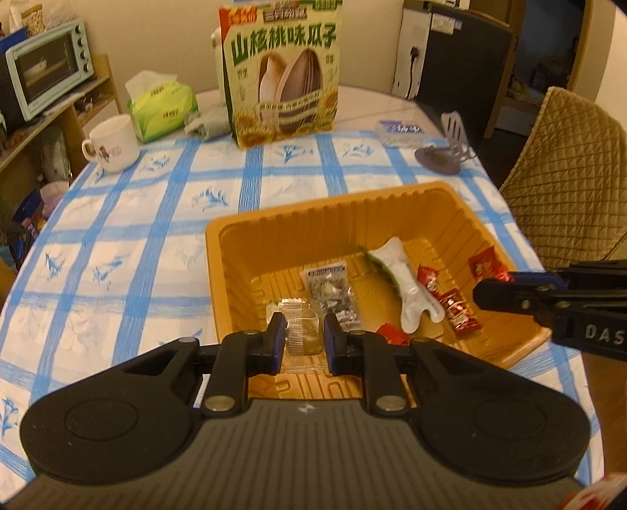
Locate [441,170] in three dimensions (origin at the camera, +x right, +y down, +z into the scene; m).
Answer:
(0.230, -0.131, 0.446)

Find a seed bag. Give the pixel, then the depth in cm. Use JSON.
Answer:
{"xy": [280, 75], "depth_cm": 39.4}

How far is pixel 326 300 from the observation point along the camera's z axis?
25.8 cm

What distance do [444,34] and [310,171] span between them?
0.669 m

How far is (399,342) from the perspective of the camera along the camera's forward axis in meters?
0.232

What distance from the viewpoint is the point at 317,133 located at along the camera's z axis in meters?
0.509

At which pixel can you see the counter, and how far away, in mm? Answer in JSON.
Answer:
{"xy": [118, 251], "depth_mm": 319}

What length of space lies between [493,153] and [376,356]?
8.853ft

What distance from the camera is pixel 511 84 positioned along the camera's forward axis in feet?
6.774

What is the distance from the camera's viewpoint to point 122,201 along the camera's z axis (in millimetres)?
382

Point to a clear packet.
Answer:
(301,330)

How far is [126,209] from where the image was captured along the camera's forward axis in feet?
1.213

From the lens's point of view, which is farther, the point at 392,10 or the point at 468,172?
the point at 392,10

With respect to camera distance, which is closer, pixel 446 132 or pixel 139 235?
pixel 139 235

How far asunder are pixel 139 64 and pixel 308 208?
1207mm

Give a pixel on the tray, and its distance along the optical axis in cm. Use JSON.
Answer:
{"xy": [251, 243], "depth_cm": 27.8}

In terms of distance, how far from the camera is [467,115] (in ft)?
2.586

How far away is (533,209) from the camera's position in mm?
653

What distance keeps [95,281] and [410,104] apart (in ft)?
2.460

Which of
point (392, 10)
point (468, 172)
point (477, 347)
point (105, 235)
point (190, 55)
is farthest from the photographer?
point (190, 55)

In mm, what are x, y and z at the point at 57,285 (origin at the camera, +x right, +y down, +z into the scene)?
(-327, 49, 279)
